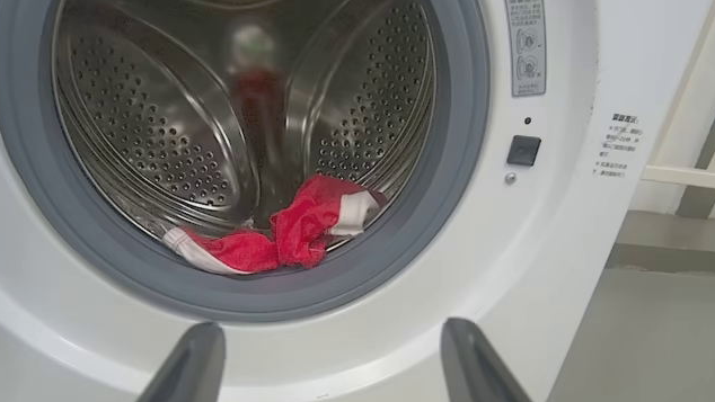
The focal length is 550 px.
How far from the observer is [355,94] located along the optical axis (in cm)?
77.4

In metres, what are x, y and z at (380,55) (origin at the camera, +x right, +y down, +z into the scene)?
(0.029, -0.185, 0.757)

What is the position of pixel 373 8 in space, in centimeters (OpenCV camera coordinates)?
(1.9, -23.5, 72.9)

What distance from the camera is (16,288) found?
16.26 inches

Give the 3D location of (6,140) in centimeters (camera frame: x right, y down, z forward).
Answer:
(-24.2, -4.2, 37.5)

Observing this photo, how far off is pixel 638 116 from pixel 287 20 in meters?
0.451

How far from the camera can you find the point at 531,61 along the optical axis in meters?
0.421

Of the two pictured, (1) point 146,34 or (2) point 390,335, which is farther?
(1) point 146,34

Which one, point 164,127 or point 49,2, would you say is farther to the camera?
point 164,127

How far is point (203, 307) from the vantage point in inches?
17.61

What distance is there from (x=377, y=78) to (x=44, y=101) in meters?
0.464

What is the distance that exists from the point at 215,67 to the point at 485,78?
433mm

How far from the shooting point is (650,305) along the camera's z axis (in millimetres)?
1332

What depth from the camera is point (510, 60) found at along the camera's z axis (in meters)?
0.418

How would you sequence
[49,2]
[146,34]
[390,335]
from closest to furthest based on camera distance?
1. [49,2]
2. [390,335]
3. [146,34]

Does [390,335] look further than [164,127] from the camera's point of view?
No

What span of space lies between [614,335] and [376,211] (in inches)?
34.88

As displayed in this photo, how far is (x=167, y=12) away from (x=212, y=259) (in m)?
0.377

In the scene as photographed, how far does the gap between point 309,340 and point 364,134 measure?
390mm

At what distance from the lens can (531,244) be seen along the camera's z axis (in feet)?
1.516

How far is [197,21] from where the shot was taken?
719 mm

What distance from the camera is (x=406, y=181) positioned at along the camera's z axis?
48.6 cm

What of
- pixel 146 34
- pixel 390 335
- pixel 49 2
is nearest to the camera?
pixel 49 2
